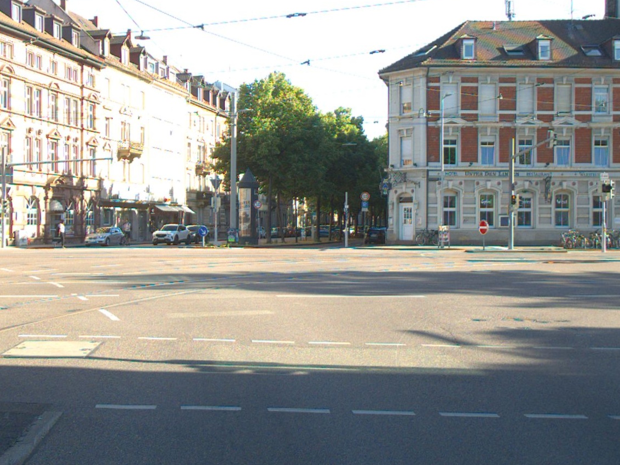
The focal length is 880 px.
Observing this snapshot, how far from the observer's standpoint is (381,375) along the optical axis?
28.6ft

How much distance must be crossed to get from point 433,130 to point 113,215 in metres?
32.4

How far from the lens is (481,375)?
901 cm

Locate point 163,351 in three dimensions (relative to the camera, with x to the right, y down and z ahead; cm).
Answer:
(-161, 124, 959)

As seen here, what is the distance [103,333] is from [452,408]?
4.97 meters

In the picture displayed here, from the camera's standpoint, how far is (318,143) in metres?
69.8

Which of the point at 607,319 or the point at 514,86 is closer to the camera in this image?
the point at 607,319

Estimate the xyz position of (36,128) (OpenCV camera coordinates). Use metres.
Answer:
(-20.42, -7.36, 64.58)

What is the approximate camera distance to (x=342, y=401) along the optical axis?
7.45 m

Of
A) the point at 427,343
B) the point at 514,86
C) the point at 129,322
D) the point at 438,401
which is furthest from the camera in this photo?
the point at 514,86

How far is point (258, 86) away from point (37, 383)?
2433 inches

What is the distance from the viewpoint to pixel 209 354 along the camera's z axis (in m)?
9.42

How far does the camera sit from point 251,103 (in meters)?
69.6

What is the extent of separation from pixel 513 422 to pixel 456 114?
53.0 meters

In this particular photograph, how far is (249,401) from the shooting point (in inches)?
289

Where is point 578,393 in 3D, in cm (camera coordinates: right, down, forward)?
(239, 137, 812)

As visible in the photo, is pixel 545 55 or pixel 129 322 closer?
pixel 129 322

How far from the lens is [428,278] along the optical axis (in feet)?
71.6

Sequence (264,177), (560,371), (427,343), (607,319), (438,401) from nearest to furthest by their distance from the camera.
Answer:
(438,401)
(560,371)
(427,343)
(607,319)
(264,177)

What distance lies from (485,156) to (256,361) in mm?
52467

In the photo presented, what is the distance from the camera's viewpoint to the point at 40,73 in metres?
64.8

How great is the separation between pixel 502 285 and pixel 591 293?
204cm

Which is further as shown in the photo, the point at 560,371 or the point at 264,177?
the point at 264,177
